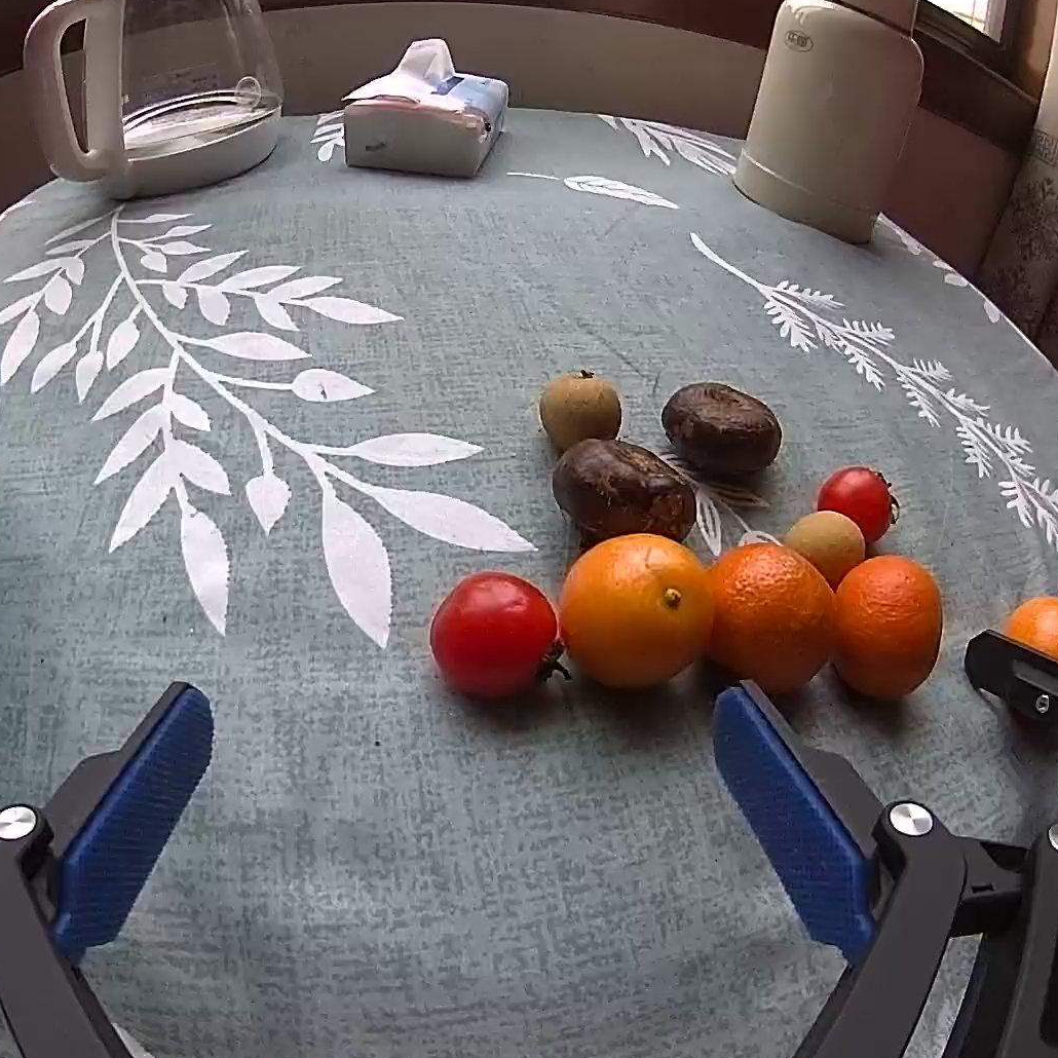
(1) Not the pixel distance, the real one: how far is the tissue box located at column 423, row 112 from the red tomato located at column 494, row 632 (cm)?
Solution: About 35.2 centimetres.
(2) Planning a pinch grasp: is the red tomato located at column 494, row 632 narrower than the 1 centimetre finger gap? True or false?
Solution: False.
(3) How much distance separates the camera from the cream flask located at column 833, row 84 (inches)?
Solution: About 12.3 inches.
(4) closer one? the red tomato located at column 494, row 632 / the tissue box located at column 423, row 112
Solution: The red tomato.
